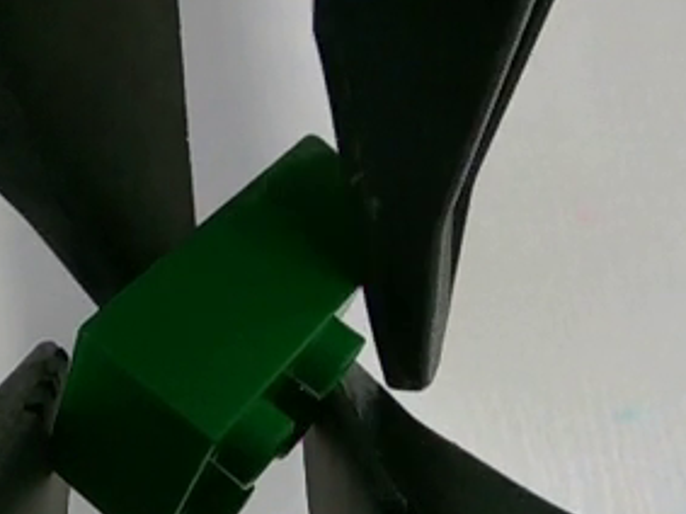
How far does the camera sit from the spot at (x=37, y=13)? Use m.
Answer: Roughly 0.101 m.
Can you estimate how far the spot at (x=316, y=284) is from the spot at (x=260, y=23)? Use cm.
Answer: Roughly 27.1 cm.
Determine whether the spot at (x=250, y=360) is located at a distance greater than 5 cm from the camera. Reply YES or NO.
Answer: YES.
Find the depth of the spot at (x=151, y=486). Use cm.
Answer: Roughly 10.6 cm.
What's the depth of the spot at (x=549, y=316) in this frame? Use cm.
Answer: Roughly 35.4 cm.
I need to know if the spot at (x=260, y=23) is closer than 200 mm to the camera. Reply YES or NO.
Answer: NO.
